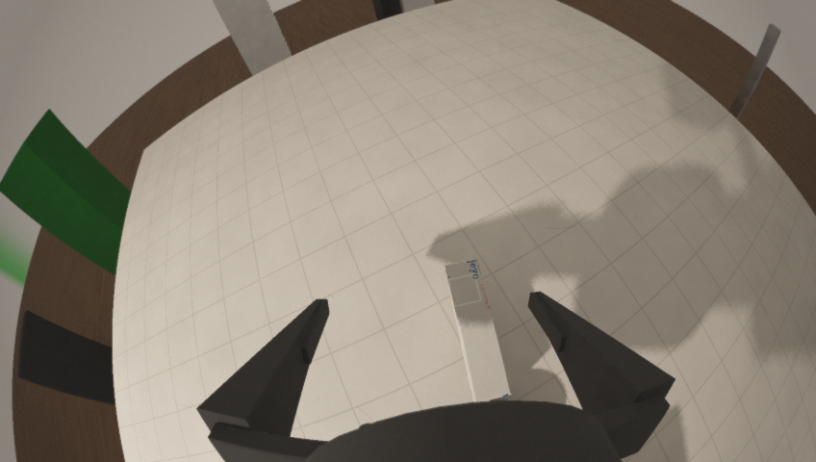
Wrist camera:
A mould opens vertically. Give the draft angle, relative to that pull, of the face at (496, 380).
~90°
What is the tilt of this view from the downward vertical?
~32°
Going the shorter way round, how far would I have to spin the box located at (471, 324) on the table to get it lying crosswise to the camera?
~81°
